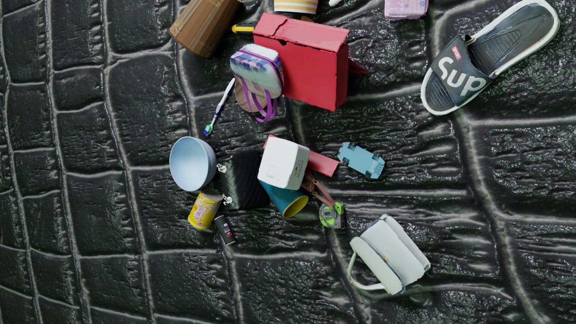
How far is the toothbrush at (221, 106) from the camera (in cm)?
113.4
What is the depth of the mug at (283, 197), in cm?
101.4
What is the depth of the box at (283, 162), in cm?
96.3
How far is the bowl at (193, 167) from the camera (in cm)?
115.7
